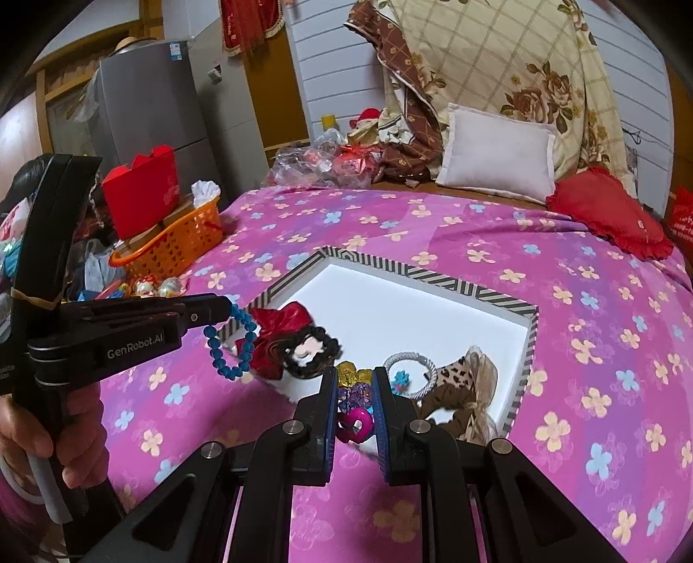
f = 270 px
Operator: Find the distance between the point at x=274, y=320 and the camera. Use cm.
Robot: It's 32.9 centimeters away.
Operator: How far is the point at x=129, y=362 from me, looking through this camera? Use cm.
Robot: The depth is 8.5 centimeters.
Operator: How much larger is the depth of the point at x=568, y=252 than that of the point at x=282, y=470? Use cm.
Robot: Estimated 31.9 centimeters.
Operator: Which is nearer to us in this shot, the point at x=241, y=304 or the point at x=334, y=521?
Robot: The point at x=334, y=521 is nearer the lens.
